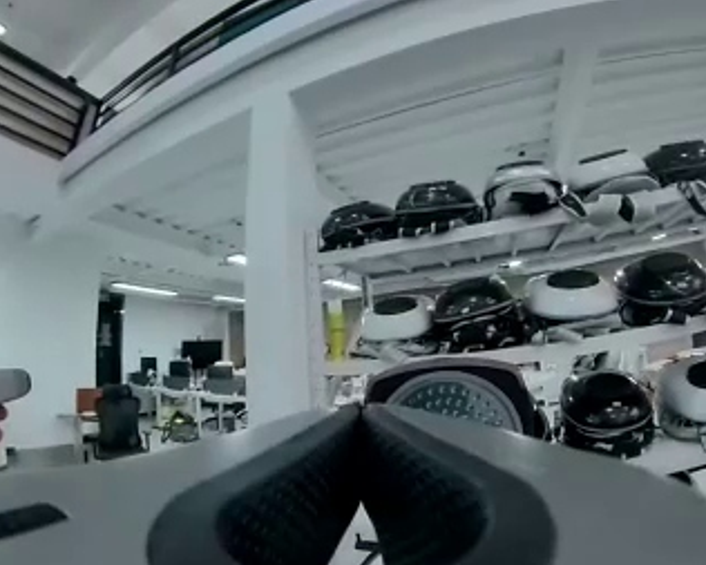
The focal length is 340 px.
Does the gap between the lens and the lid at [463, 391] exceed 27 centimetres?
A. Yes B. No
A.
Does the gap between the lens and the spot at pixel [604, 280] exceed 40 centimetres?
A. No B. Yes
B.
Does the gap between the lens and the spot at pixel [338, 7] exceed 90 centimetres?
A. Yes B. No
A.
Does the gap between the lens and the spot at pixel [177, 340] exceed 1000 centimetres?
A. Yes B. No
B.
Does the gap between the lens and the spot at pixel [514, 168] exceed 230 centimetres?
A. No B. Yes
A.
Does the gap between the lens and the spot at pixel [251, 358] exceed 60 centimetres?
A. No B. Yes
B.
